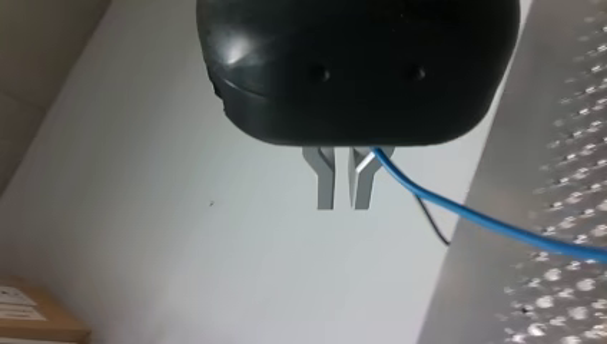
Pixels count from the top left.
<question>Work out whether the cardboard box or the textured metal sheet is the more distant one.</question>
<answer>The cardboard box</answer>
